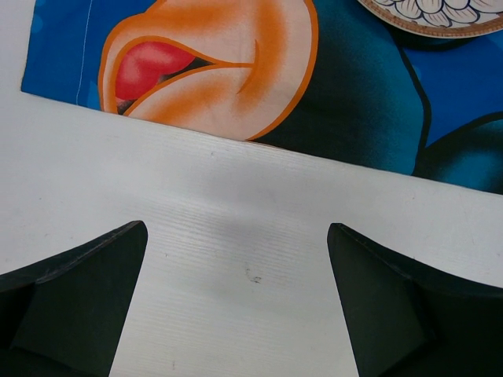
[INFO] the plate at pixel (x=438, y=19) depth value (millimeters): 234
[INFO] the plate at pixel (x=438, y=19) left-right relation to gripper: right
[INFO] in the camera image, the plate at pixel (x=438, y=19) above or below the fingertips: above
